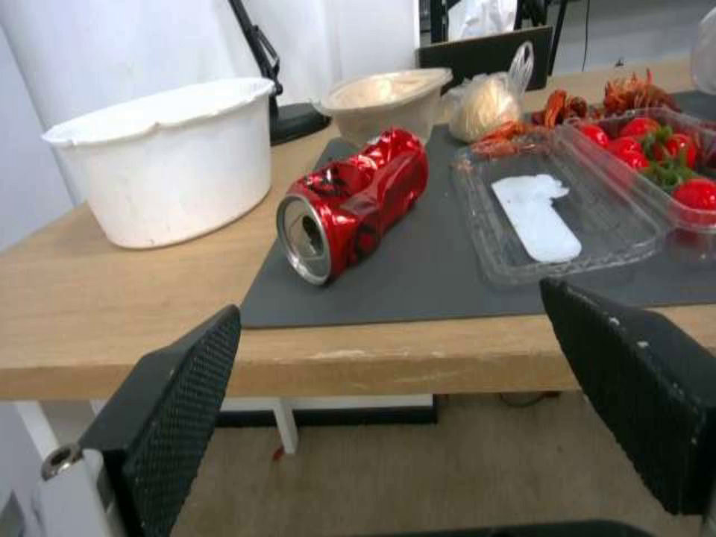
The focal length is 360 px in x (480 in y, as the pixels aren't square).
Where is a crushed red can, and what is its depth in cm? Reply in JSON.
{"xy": [336, 213], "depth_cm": 25.3}
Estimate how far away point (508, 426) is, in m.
1.078
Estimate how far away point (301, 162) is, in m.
0.525
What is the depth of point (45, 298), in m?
0.339
